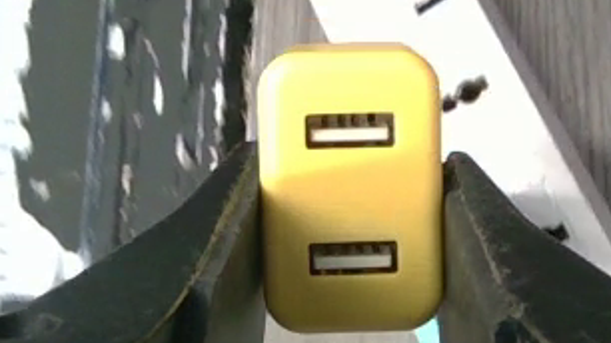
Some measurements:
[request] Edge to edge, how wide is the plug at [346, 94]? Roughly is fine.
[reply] 1 inch
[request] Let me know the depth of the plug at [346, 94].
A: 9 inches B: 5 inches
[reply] B
